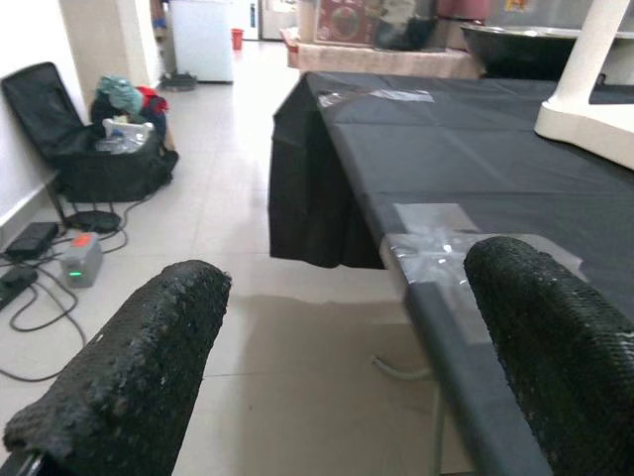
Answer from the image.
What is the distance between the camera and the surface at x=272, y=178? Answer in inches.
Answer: 36.6 inches
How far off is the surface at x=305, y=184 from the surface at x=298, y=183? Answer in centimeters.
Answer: 2.1 centimeters
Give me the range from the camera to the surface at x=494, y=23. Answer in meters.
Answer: 1.116 meters
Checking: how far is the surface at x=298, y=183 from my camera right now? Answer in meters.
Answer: 0.893 meters
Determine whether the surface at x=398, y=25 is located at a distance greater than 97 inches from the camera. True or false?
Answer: false
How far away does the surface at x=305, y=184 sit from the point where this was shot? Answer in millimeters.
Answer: 880 millimeters
